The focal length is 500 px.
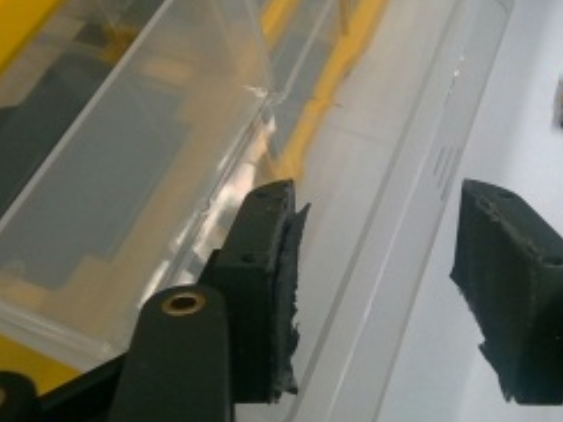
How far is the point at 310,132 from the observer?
330 mm

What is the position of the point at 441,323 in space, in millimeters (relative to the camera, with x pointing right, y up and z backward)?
(88, -62, -270)

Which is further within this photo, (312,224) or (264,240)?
(312,224)

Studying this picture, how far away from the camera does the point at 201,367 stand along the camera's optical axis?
0.197 ft

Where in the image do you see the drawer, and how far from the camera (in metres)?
(308, 144), 0.328 metres

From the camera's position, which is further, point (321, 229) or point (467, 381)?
point (321, 229)

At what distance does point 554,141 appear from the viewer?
12.07 inches

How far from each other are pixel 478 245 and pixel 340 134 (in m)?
0.25

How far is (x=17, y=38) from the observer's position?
11.7 centimetres

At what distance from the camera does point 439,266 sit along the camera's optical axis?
0.28 metres

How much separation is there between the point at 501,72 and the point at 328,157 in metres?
0.14

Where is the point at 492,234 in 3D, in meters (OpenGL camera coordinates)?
(0.037, -0.004, -0.085)

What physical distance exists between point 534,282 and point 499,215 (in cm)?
1.7

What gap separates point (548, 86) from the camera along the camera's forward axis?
325 mm

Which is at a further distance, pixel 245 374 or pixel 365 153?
pixel 365 153

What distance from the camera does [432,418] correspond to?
251 mm

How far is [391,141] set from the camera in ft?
1.06

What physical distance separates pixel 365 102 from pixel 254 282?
0.28m
